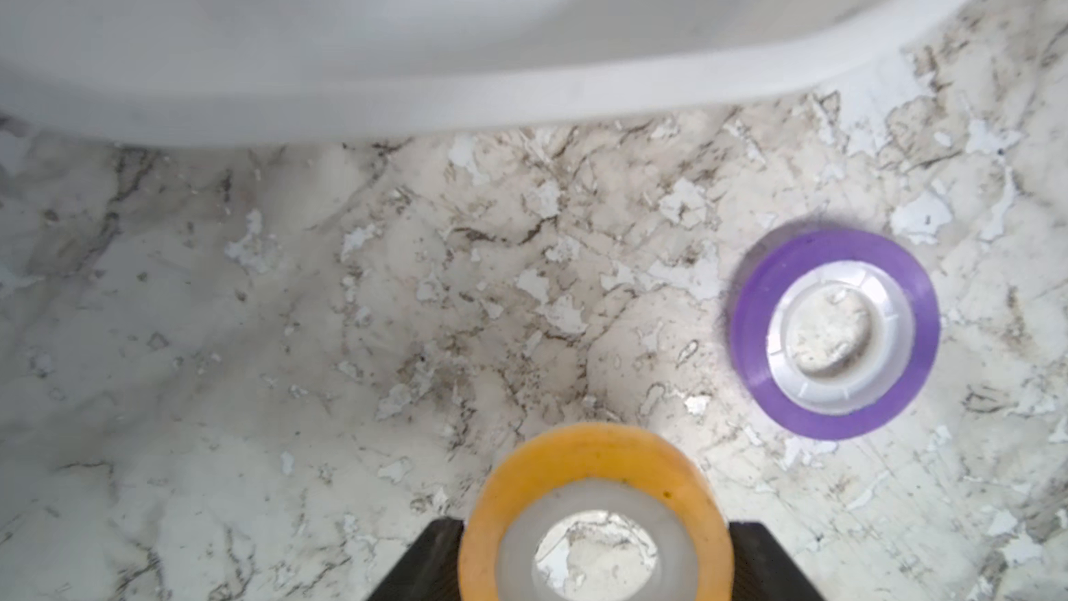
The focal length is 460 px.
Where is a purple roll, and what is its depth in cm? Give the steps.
Location: (816, 249)
Opposite edges: (761, 406), (911, 256)
Apparent size = √((911 - 761)² + (406 - 256)²) = 212 px
Real size ≈ 5.3 cm
Distance = focal length · real size / apparent size = 460 · 5.3 / 212 = 11.5 cm
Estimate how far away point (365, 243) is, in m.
0.120
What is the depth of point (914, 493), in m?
0.139
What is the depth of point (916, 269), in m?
0.119
